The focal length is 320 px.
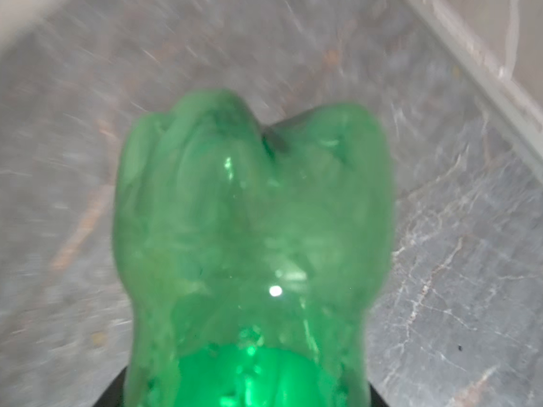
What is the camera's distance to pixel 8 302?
0.22m

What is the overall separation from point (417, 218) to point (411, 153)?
0.127ft

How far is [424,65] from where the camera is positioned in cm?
21.5

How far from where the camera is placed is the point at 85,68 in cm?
22.7

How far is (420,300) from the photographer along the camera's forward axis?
20.4 centimetres

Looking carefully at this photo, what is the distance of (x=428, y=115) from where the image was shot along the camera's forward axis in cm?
21.2

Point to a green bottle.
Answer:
(249, 259)

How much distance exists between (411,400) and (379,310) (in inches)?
2.00

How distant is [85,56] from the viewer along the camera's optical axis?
22.8 cm

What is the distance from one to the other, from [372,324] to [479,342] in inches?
2.36

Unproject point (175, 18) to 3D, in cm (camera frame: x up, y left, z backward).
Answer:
(12.8, 7.1, -22.7)

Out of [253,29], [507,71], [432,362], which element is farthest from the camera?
[507,71]

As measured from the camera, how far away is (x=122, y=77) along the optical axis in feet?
0.74

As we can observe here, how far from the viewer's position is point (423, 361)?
0.661 feet

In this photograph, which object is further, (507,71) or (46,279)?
(507,71)

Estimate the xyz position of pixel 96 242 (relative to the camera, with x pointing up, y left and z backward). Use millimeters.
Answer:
(-26, 126, -217)

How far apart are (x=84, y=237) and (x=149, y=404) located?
0.21 meters

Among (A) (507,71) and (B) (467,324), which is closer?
(B) (467,324)
